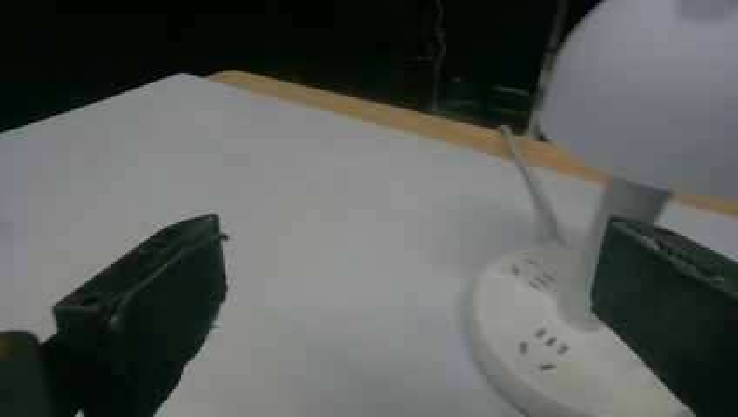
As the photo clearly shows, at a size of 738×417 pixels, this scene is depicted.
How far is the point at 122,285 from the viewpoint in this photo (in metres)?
0.060

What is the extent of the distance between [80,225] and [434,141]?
0.359m

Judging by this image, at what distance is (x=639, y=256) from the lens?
75 millimetres

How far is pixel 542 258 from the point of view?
0.246 m

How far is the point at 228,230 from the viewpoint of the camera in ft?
1.061

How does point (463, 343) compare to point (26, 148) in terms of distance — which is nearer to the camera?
point (463, 343)

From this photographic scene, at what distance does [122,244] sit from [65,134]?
10.98 inches

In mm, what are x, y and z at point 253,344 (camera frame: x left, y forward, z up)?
(72, 236, -86)

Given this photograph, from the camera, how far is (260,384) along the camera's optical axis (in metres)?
0.215

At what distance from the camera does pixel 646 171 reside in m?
0.130

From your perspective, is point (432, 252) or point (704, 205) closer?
point (432, 252)

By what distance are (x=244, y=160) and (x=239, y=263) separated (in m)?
0.158

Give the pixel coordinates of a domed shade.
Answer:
[650, 96]

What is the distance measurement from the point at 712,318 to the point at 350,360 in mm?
191

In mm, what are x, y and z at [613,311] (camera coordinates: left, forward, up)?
(-53, 81, -23)

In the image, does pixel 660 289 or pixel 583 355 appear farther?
pixel 583 355

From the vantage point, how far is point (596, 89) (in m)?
0.135

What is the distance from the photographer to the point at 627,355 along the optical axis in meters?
0.191
